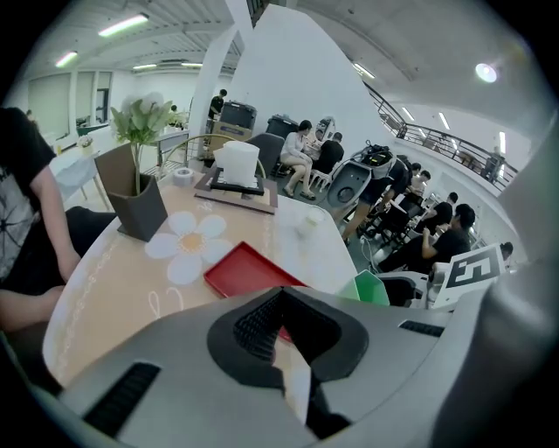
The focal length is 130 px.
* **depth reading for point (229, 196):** 33 cm
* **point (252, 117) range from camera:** 186 cm
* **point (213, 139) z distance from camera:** 177 cm
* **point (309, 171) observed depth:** 182 cm
